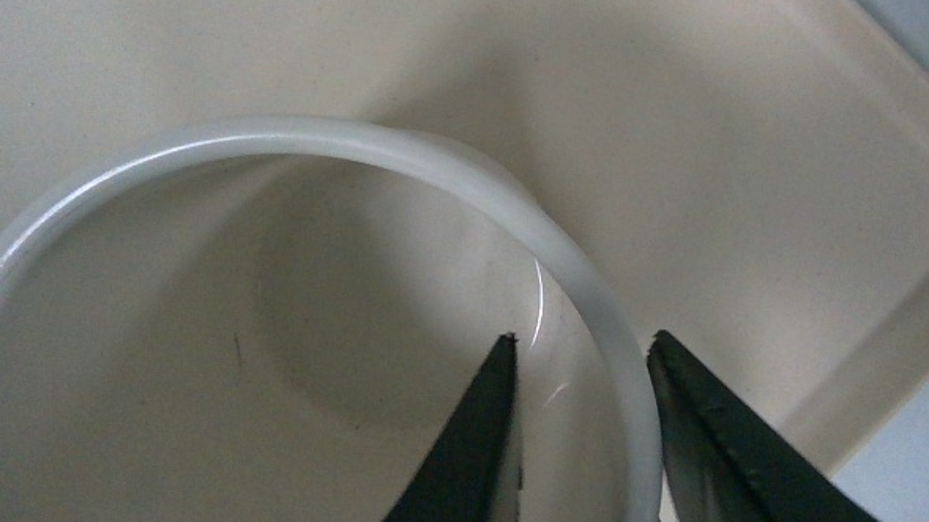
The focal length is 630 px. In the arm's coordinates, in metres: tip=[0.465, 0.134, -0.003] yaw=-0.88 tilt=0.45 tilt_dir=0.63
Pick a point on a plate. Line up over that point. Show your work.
Plate: pixel (757, 101)
Going straight down, the gripper lands at: (529, 274)
Offset right in the picture ~ 0.060 m
Offset up in the picture ~ 0.045 m
Picture right, in the arm's axes = (cos(yaw), sin(yaw)) = (cos(-0.88), sin(-0.88)) = (0.637, -0.771)
Picture up, in the arm's axes = (-sin(yaw), cos(yaw)) = (0.771, 0.637)
Move = offset right * picture right + offset up * picture up = 0.060 * (0.637, -0.771) + 0.045 * (0.771, 0.637) = (0.073, -0.018) m
Goal = tip + move = (0.465, 0.134) + (0.073, -0.018) = (0.538, 0.116) m
Distance to move = sqrt(0.073**2 + (-0.018)**2) = 0.075 m
Lined up to begin with (within 0.02 m)? 0.075 >= 0.02, so no
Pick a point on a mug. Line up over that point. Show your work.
Mug: pixel (316, 339)
Going straight down, the gripper lands at: (529, 274)
Offset right in the picture ~ -0.054 m
Offset up in the picture ~ -0.016 m
Picture right, in the arm's axes = (cos(yaw), sin(yaw)) = (cos(-0.88), sin(-0.88)) = (0.637, -0.771)
Picture up, in the arm's axes = (-sin(yaw), cos(yaw)) = (0.771, 0.637)
Move = offset right * picture right + offset up * picture up = -0.054 * (0.637, -0.771) + (-0.016) * (0.771, 0.637) = (-0.047, 0.031) m
Goal = tip + move = (0.465, 0.134) + (-0.047, 0.031) = (0.418, 0.165) m
Distance to move = sqrt((-0.047)**2 + 0.031**2) = 0.056 m
Lined up to begin with (within 0.02 m)? 0.056 >= 0.02, so no
